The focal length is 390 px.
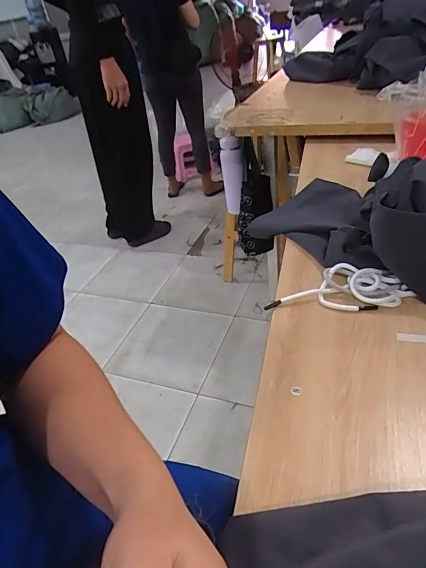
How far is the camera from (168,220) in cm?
237.5

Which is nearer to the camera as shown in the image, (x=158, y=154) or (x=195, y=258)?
(x=195, y=258)

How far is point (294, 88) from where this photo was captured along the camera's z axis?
1345mm

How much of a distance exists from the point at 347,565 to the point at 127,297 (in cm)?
170.6

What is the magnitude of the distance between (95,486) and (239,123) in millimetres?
921

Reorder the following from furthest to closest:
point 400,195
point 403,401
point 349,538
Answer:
1. point 400,195
2. point 403,401
3. point 349,538

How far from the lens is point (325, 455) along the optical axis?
349 millimetres

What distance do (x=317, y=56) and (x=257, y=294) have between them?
90.2cm

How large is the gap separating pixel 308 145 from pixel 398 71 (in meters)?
0.33

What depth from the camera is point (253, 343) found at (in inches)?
59.65

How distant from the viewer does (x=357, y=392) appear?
1.284ft

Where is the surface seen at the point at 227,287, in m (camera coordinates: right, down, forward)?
(0.065, 0.017, 1.808)

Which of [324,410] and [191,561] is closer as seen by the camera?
[191,561]

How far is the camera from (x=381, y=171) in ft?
1.87

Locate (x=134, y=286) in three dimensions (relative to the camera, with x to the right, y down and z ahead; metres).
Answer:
(-0.388, 0.013, 1.937)

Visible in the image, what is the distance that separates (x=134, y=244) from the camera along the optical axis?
2220mm

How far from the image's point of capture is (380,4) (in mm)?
1160

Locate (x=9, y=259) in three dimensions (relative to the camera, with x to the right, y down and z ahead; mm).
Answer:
(-143, -17, 275)

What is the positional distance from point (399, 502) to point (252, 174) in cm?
118.6

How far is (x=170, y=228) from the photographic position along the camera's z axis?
224.0 cm

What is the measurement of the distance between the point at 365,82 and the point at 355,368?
1.05 meters

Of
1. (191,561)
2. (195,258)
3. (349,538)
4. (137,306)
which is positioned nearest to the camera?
(191,561)

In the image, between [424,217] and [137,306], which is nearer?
[424,217]
